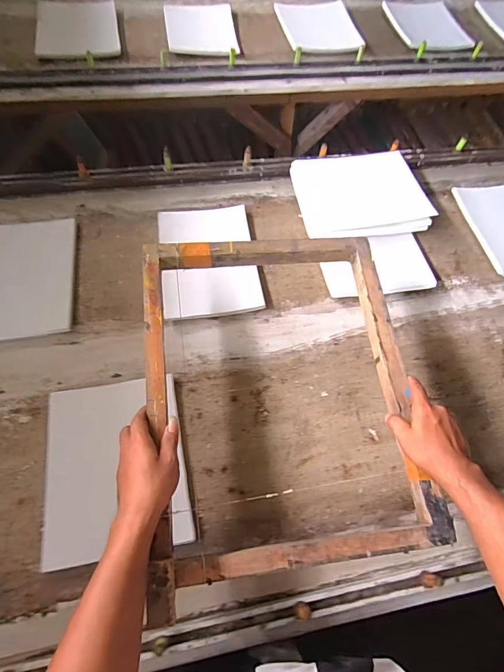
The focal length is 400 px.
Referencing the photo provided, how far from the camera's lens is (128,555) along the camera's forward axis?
427 millimetres

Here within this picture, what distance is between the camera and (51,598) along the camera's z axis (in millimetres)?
560

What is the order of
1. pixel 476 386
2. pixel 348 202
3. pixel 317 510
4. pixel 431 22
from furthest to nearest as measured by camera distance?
pixel 431 22
pixel 348 202
pixel 476 386
pixel 317 510

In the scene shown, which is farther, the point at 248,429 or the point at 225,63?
the point at 225,63

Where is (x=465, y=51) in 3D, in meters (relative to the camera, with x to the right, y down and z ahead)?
(0.602, -0.802, 1.117)

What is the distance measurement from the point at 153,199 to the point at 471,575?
0.897 meters

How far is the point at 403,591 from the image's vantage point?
0.565 metres

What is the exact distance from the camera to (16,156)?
1253 mm

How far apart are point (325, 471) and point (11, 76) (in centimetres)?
117.8

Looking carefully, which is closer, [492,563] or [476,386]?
[492,563]

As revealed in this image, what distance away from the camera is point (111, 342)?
2.432ft

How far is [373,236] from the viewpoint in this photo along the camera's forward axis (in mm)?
869

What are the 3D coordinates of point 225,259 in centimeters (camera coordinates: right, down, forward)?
(-4.5, -13.2, 68.4)

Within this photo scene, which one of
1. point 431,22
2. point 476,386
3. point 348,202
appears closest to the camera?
point 476,386

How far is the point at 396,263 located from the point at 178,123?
1.029 metres

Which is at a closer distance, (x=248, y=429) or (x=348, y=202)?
(x=248, y=429)

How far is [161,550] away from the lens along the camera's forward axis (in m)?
0.494

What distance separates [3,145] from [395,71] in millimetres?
1181

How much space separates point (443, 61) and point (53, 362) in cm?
128.6

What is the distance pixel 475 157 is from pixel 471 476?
0.828 meters

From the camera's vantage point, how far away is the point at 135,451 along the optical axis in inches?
19.74

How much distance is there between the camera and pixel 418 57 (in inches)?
43.47

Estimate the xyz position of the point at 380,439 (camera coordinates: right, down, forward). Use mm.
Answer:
(224, 179, 697)
